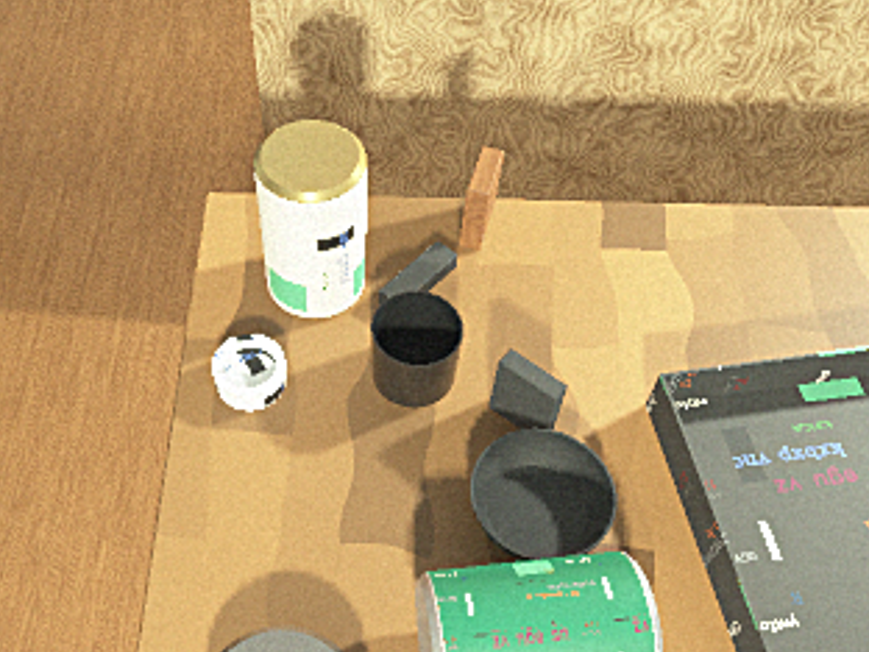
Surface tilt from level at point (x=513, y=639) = 18 degrees
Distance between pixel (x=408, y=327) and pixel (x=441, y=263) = 2 inches
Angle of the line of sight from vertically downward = 35 degrees
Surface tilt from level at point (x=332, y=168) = 1 degree
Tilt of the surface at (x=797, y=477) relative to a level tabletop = 0 degrees
